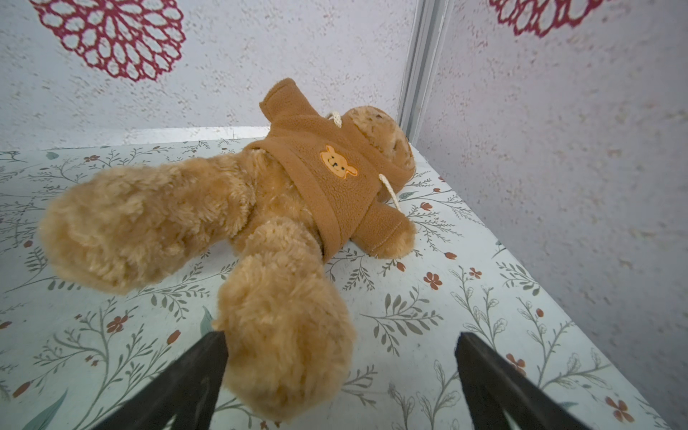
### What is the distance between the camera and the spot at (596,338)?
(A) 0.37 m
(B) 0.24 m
B

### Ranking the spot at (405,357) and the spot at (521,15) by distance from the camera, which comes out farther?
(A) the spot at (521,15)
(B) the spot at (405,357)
A

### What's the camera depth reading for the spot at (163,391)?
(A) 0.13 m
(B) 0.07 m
B

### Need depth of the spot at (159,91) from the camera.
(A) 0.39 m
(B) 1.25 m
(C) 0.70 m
A

